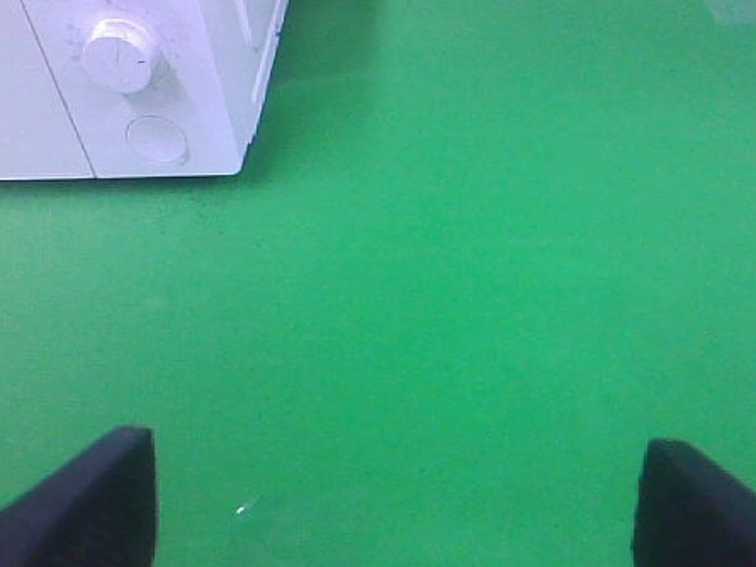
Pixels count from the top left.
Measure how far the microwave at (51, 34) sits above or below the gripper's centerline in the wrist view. 2.8 cm up
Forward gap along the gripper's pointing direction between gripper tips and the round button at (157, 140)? Approximately 40.2 cm
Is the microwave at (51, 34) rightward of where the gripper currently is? No
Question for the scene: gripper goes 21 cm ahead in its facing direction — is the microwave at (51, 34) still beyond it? Yes
